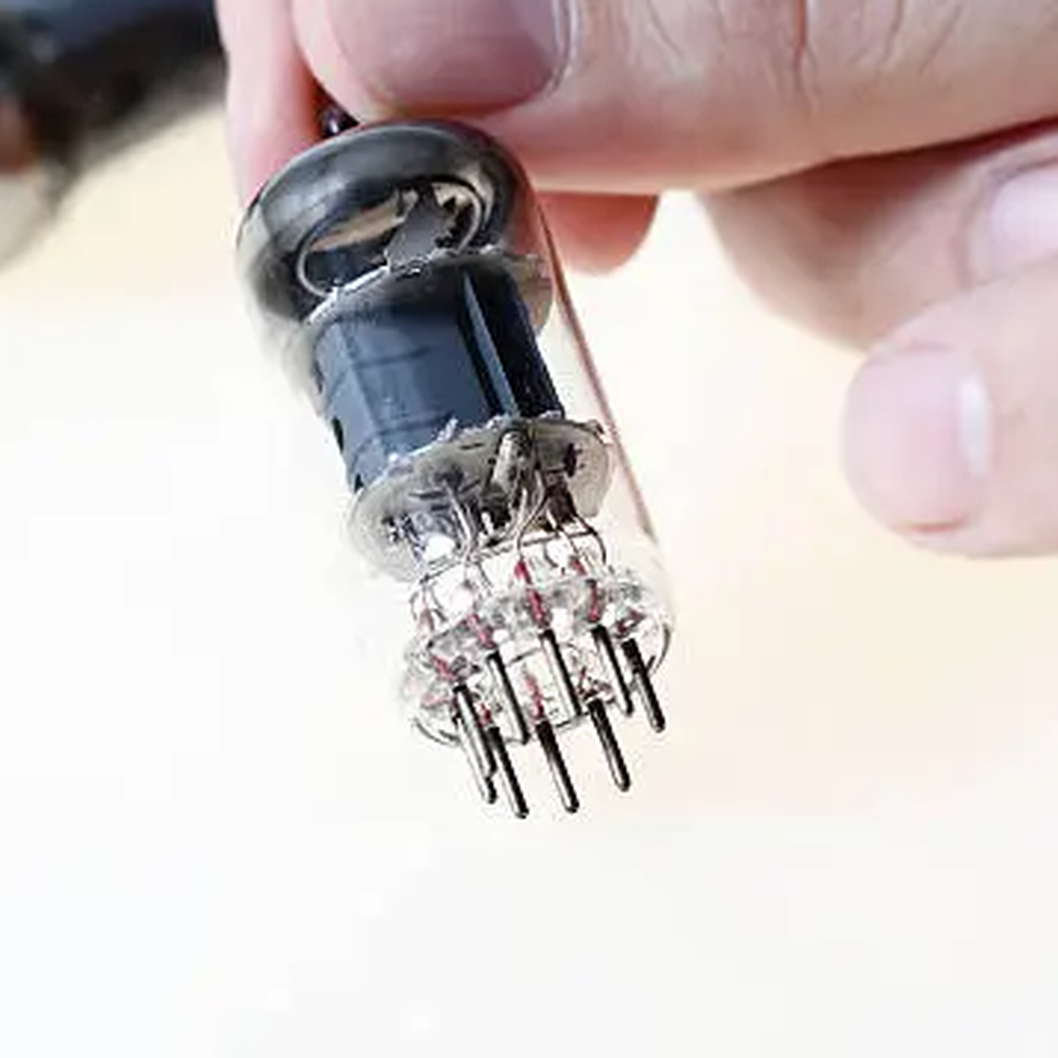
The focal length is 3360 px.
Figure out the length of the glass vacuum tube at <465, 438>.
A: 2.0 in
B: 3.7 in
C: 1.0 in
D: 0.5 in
A
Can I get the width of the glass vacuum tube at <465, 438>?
0.7 in
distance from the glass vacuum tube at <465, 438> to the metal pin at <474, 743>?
0.8 in
